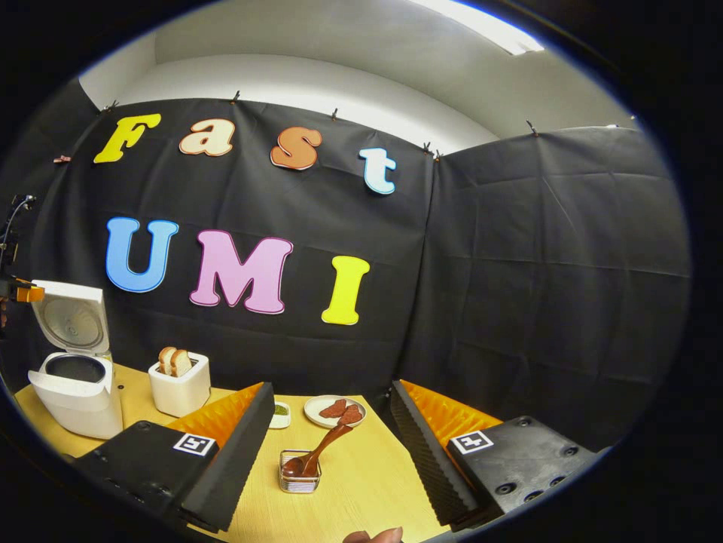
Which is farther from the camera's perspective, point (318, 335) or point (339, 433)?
point (318, 335)

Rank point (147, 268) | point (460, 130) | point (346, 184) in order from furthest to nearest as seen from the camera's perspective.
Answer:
point (460, 130), point (346, 184), point (147, 268)

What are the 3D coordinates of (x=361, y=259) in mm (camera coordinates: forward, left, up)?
(1030, 1, 60)

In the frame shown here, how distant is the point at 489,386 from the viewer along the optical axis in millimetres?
727

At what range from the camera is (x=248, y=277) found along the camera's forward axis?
0.83 meters

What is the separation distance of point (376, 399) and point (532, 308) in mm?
840

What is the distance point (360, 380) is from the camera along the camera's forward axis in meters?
1.00

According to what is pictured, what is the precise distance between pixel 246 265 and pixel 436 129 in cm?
157.2

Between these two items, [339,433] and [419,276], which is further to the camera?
[419,276]

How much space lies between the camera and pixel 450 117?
57.67 inches

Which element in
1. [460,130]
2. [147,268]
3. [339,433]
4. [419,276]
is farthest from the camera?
[460,130]

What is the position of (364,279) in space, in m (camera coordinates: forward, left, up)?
(1.030, -0.012, -0.038)

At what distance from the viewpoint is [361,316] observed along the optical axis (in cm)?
101.5

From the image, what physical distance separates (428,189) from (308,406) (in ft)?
4.24

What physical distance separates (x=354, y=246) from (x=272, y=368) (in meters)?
0.67

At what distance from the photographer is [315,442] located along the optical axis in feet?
1.59

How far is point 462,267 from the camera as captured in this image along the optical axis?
1.00 metres

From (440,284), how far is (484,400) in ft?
1.99

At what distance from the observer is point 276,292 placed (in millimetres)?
873

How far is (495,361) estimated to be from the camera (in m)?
0.75

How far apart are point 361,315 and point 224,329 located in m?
0.56

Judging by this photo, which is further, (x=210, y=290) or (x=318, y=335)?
(x=318, y=335)

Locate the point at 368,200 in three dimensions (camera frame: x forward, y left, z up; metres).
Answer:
(1.071, -0.039, 0.365)
